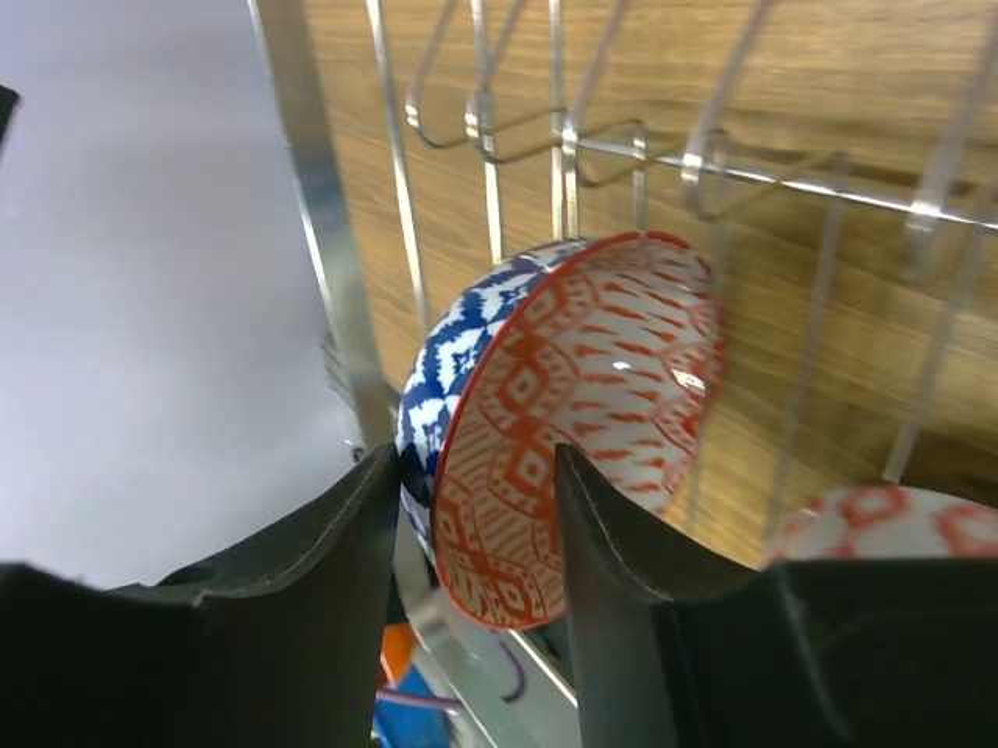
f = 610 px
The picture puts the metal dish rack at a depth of 0.24 m.
